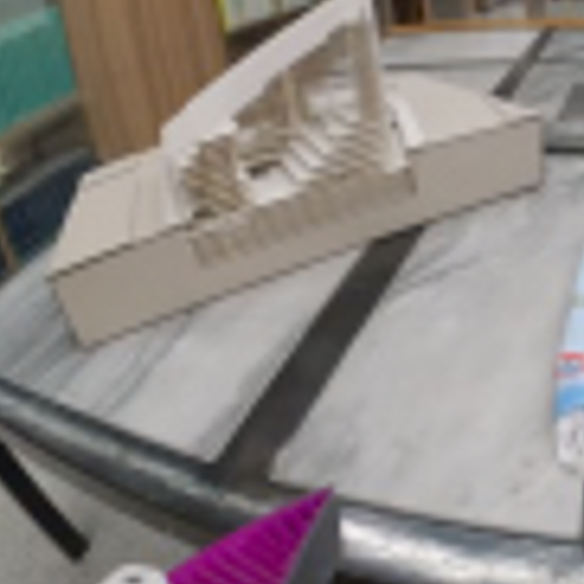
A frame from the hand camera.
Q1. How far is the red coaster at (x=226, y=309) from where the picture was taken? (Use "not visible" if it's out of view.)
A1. not visible

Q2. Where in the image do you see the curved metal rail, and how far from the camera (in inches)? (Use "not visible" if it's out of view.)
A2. (x=497, y=542), 10.3 inches

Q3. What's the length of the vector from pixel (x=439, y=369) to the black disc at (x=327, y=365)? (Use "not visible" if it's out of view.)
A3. not visible

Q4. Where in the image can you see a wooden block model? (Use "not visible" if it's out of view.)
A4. (x=292, y=157)

